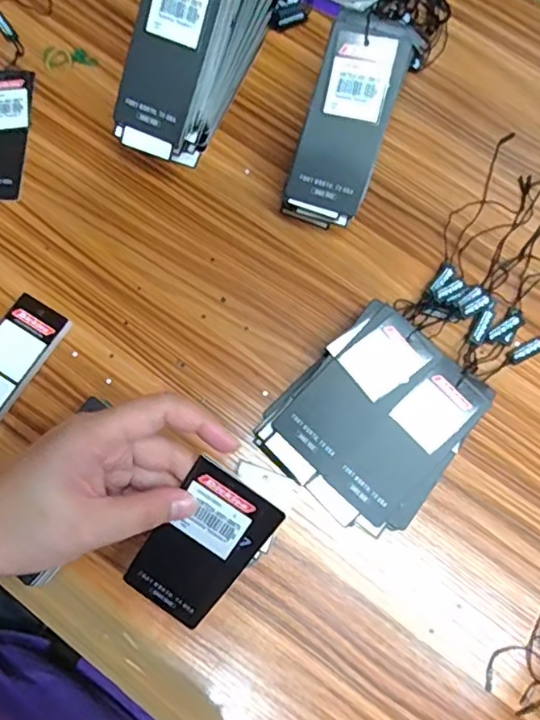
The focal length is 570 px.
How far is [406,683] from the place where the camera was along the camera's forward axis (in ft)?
1.131

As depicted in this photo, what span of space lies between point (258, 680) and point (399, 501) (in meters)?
0.138

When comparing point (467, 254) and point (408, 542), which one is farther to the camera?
point (467, 254)

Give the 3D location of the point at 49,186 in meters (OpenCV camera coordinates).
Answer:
(-0.162, -0.127, 0.417)

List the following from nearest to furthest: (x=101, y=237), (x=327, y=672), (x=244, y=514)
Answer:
(x=244, y=514) < (x=327, y=672) < (x=101, y=237)

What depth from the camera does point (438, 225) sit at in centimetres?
41.8

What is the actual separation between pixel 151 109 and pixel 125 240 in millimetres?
89

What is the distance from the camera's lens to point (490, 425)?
0.385m

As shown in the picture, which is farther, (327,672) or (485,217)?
(485,217)

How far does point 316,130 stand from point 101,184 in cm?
16.3

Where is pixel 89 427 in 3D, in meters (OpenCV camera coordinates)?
(-0.079, 0.030, 0.249)

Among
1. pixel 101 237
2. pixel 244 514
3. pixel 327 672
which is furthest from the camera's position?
pixel 101 237

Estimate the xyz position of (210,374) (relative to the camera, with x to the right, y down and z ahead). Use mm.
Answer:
(-41, 10, 390)

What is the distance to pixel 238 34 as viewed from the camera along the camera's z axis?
394 millimetres

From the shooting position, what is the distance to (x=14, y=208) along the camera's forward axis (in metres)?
0.412

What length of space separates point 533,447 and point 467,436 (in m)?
0.046

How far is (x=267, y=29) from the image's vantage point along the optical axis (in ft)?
1.478

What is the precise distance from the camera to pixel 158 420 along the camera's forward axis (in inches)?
10.07

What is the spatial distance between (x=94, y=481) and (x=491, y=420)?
26.3cm

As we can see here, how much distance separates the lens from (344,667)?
34.6cm

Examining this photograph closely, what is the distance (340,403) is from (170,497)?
0.455ft

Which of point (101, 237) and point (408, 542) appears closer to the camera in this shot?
point (408, 542)

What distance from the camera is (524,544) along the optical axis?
368 mm
